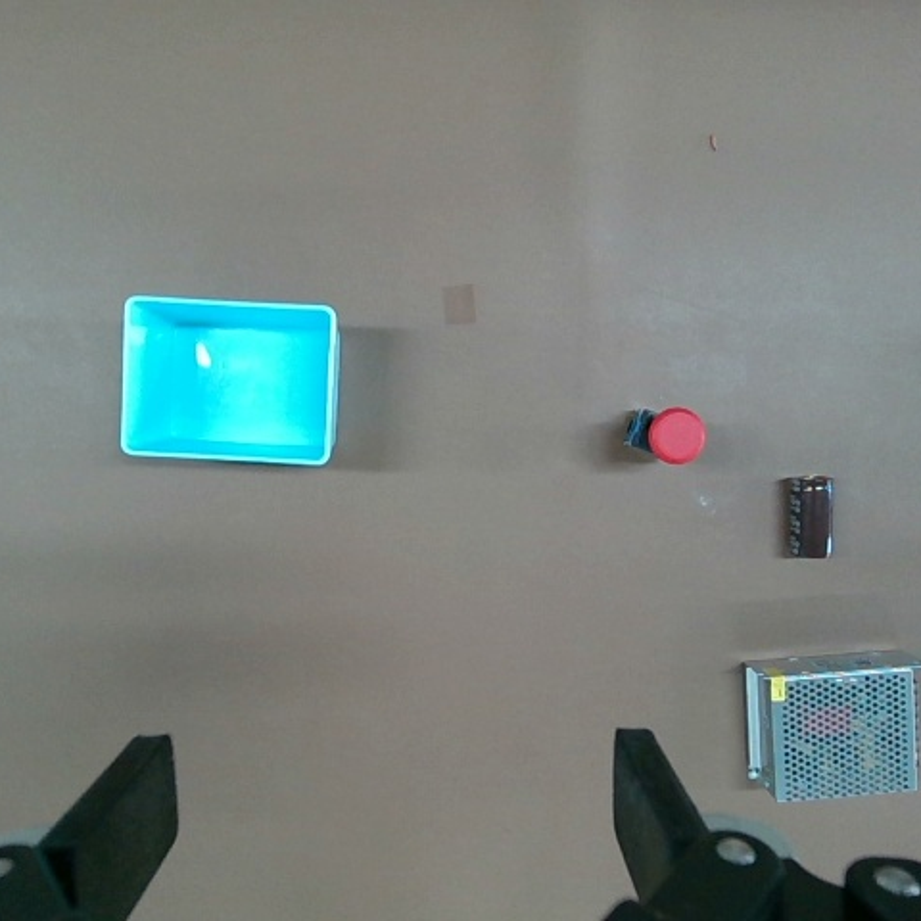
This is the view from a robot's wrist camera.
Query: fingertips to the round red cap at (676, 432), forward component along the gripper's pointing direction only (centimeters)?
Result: 34.4
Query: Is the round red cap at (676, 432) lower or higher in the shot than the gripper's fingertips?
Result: Higher.
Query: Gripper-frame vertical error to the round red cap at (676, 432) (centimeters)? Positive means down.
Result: -5.7
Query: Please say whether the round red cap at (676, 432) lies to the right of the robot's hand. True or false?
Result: True.
